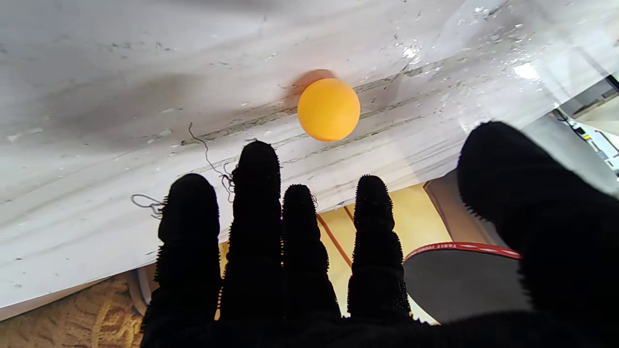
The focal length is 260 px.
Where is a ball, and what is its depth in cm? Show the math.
Pixel: (329, 109)
Endpoints: (297, 110), (360, 110)
Apparent span = 360 − 297 = 63 px
Real span ≈ 3.9 cm
Distance from the camera = focal length × real span ÷ apparent span = 260 × 3.9 ÷ 63 = 16.1 cm
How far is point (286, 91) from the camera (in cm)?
16.7
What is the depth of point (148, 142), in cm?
15.8
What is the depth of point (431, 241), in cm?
73.9
